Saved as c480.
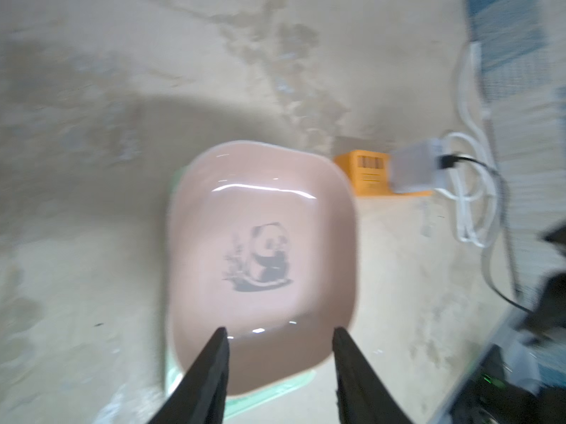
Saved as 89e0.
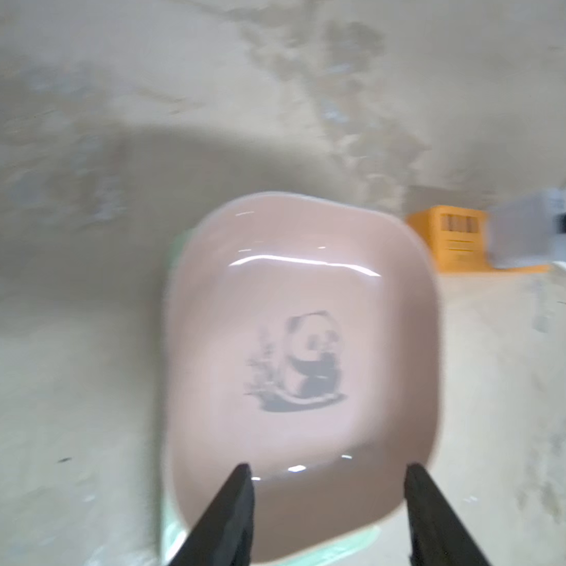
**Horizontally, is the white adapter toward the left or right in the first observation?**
Right

